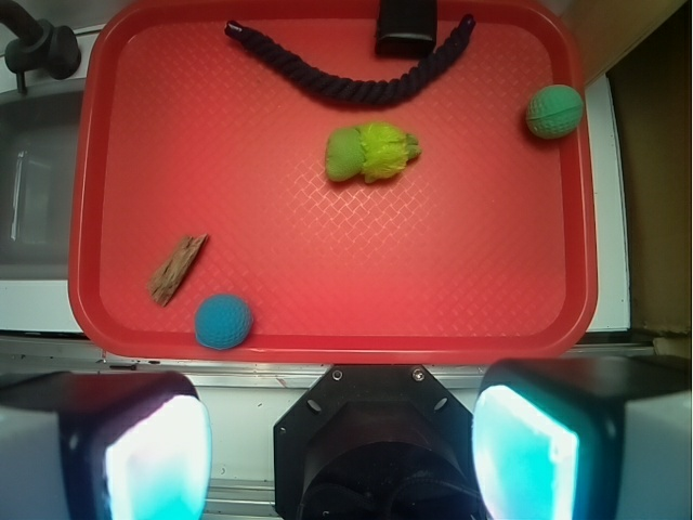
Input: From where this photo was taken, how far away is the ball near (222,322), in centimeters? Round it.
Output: Roughly 25 cm
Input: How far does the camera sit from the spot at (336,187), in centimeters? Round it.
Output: Roughly 29 cm
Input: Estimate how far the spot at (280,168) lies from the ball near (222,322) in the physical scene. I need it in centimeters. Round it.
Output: Roughly 13 cm
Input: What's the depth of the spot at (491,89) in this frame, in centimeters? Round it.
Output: Roughly 29 cm
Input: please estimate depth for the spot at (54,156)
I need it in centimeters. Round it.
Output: Roughly 30 cm
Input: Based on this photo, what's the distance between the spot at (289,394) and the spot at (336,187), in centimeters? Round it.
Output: Roughly 17 cm
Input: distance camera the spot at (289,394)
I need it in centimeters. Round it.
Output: Roughly 28 cm
